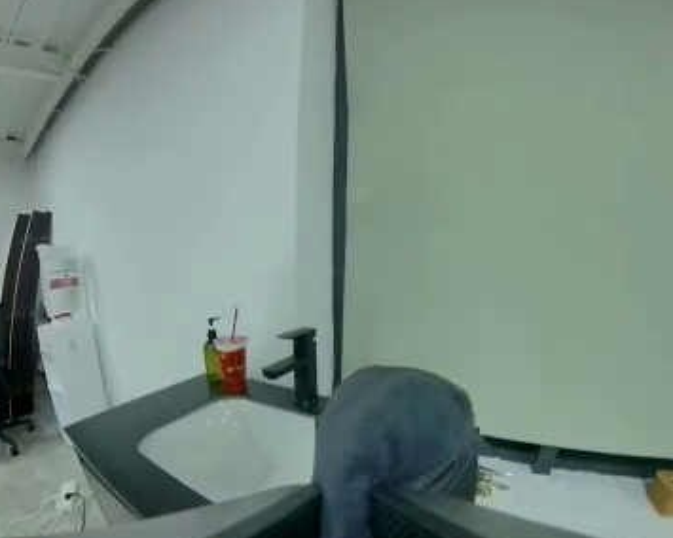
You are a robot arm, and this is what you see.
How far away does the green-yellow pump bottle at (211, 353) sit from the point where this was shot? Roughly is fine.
711 millimeters.

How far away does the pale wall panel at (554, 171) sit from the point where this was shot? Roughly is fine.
658 millimeters.

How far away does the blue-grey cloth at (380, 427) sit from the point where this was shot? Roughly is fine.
89 millimeters.

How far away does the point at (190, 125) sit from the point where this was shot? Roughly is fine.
1011 millimeters.

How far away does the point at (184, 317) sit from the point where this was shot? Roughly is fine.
1022 millimeters.

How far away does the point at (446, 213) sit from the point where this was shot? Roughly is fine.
807 millimeters.

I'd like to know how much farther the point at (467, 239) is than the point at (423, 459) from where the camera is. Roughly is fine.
687 millimeters.

